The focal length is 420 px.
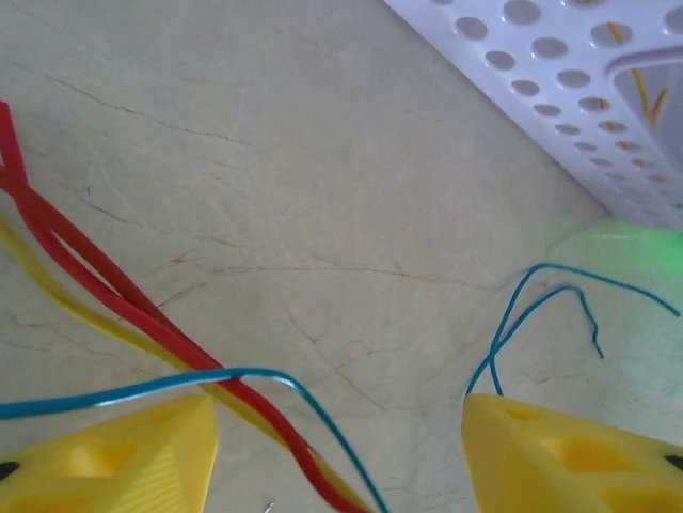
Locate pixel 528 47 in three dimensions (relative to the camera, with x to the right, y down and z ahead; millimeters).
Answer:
(52, -56, 111)

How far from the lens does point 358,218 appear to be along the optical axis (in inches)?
5.20

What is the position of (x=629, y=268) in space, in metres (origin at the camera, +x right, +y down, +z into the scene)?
(0.180, 0.007, 0.254)

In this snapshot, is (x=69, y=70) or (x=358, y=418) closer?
(x=69, y=70)

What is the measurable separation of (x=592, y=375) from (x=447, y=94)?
0.205 m

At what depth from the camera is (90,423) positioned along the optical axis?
3.89 inches

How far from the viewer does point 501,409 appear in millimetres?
81

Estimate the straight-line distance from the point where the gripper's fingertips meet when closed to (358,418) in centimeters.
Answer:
6.0

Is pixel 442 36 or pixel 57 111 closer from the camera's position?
pixel 57 111

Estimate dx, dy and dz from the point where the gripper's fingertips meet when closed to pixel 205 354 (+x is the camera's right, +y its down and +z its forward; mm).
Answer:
(-35, -10, 17)

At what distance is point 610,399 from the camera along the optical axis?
0.275 metres

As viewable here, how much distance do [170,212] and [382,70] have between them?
76 mm

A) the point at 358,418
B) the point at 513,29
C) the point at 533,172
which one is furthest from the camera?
the point at 533,172

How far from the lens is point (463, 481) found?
193 millimetres

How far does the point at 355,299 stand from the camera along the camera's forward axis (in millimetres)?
138

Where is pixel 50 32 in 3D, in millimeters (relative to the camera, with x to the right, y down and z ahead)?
(-56, -45, 82)

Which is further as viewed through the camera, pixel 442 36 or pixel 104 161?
pixel 442 36

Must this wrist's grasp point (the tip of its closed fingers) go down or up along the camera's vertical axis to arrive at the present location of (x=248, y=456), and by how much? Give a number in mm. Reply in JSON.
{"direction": "down", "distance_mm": 24}

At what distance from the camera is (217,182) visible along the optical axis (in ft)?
0.347

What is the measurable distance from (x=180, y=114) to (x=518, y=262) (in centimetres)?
15.1

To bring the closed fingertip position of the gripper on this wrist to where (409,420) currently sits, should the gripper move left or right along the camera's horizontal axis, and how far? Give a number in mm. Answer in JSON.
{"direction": "right", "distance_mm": 28}

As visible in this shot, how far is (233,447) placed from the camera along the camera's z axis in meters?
0.121

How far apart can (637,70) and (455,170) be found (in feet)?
0.202

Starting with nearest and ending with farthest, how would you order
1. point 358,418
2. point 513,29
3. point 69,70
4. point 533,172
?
point 69,70, point 513,29, point 358,418, point 533,172

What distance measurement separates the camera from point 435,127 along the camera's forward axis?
0.473 ft

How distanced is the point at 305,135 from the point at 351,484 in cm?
12.2

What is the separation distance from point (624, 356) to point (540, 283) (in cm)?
13.2
